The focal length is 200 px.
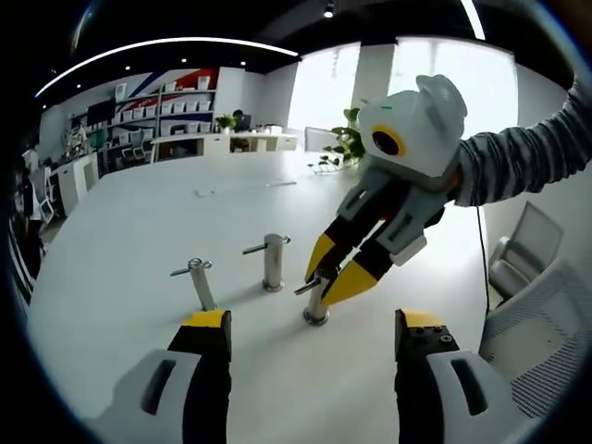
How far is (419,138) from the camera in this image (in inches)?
3.93

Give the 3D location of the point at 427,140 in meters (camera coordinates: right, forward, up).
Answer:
(0.076, 0.099, 0.054)

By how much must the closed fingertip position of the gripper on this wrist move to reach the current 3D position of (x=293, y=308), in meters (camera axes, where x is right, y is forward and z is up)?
(-0.019, 0.082, -0.030)

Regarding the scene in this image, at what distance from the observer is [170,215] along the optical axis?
32.4 cm

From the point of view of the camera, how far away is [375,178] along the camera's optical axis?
0.171 metres

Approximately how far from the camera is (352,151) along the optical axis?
0.778 meters

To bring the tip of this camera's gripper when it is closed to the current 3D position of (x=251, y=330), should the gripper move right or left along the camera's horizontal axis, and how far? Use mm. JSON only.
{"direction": "left", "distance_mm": 58}

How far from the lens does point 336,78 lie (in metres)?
2.844

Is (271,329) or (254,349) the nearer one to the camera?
(254,349)

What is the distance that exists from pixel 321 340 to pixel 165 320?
16.1 cm

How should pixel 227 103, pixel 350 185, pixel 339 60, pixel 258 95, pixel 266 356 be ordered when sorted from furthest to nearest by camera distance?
1. pixel 258 95
2. pixel 227 103
3. pixel 339 60
4. pixel 350 185
5. pixel 266 356

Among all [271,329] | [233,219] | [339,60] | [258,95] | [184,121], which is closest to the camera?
[271,329]

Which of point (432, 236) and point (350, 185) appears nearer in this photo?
point (432, 236)

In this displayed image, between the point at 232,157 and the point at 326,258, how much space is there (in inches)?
34.26

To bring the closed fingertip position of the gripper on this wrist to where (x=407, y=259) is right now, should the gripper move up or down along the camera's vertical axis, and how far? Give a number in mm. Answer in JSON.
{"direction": "up", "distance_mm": 32}

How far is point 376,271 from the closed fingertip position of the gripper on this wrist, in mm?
60

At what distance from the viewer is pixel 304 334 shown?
0.558 ft

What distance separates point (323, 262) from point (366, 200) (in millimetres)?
68

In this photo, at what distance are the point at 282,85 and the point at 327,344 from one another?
5327mm

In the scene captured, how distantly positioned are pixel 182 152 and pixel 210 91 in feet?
5.796

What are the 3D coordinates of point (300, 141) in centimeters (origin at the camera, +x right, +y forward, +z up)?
(-16.5, 386.2, 176.0)

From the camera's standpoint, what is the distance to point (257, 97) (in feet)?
15.230

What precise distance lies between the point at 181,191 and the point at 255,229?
0.287m

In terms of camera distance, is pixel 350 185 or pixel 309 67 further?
pixel 309 67

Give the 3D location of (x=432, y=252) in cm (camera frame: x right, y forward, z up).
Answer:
(25.1, 33.7, -5.5)

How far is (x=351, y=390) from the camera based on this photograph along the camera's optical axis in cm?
11.9

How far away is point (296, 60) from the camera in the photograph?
3433 mm
